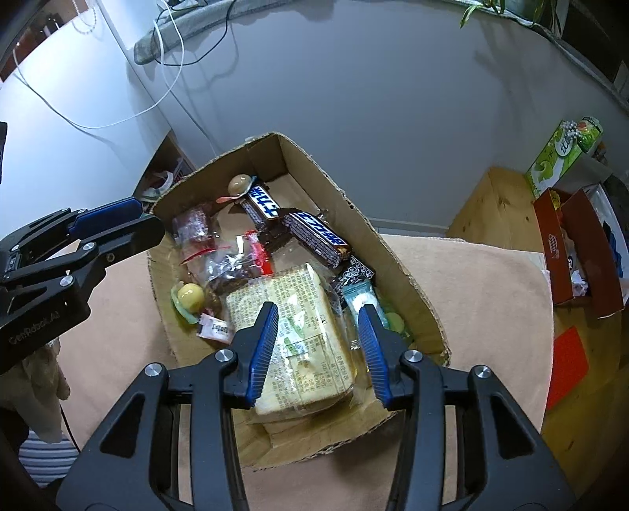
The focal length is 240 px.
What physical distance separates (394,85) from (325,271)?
454mm

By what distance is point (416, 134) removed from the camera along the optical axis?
1.708 ft

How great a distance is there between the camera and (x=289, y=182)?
262 millimetres

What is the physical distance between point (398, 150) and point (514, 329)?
0.539 meters

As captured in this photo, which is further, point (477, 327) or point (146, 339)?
point (146, 339)

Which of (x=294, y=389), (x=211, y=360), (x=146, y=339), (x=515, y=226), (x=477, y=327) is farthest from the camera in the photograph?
(x=515, y=226)

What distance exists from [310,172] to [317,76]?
365 millimetres

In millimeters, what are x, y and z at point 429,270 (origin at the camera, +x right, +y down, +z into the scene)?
(107, 21, 210)

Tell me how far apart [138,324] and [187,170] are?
68.1 centimetres

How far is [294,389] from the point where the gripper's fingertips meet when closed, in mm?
69

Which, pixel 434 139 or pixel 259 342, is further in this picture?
pixel 434 139

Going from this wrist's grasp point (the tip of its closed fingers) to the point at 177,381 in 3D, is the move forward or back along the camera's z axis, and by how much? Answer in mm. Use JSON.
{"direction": "back", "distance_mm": 64}

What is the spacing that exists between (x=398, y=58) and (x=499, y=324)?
1.563 ft

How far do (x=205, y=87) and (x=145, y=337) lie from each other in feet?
1.847

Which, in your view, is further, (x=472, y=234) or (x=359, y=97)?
(x=472, y=234)

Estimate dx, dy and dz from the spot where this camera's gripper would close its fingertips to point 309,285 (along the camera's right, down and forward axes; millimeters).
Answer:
(-6, -9, 51)

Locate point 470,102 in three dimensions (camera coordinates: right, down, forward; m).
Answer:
(0.344, -0.326, 0.385)

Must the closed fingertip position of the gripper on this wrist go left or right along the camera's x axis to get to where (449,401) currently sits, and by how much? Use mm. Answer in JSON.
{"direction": "right", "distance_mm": 45}

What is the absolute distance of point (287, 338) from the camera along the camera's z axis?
0.166 m

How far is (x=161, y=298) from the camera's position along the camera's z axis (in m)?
0.169

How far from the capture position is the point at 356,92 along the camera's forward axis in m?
0.447

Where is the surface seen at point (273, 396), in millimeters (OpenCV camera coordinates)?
(-31, 107, 150)

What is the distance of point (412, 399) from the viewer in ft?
0.204

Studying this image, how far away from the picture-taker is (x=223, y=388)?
63 millimetres

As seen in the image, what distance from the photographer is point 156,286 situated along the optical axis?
0.171m

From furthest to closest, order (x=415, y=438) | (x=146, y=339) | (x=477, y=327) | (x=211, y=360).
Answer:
(x=146, y=339) → (x=477, y=327) → (x=211, y=360) → (x=415, y=438)

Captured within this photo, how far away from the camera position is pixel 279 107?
1.690 ft
